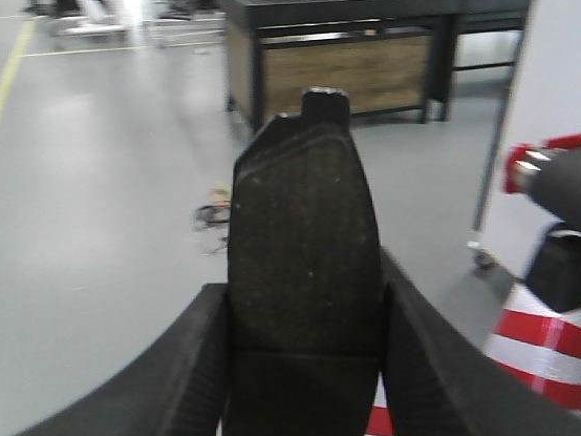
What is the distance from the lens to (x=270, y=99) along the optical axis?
275.8 centimetres

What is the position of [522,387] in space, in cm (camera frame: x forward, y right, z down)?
(7.6, 3.4, 2.4)

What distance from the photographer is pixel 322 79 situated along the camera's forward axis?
9.159 feet

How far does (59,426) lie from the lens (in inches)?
2.76

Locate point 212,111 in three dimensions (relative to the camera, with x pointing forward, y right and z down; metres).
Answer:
(3.338, -0.505, -0.685)

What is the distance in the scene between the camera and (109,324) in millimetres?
1663

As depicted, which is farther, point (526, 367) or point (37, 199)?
point (37, 199)

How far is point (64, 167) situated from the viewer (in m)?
2.637

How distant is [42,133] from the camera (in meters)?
3.020

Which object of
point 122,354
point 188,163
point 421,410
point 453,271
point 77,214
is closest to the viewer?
point 421,410

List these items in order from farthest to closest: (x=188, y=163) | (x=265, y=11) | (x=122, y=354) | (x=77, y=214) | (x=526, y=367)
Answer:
(x=188, y=163), (x=265, y=11), (x=77, y=214), (x=122, y=354), (x=526, y=367)

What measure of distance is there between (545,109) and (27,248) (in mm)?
1861

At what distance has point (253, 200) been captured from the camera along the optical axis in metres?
0.122

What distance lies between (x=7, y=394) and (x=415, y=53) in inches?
98.24

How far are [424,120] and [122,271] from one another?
6.818ft

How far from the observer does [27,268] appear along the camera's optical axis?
1.918m

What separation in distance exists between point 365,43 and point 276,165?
2.821 metres

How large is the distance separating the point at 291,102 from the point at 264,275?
2.764 m

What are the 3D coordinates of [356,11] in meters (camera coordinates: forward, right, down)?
(2.627, 0.337, -1.068)

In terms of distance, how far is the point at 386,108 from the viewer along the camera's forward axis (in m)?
3.048

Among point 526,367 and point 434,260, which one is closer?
point 526,367

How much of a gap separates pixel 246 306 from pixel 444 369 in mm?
51

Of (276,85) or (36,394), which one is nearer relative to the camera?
(36,394)
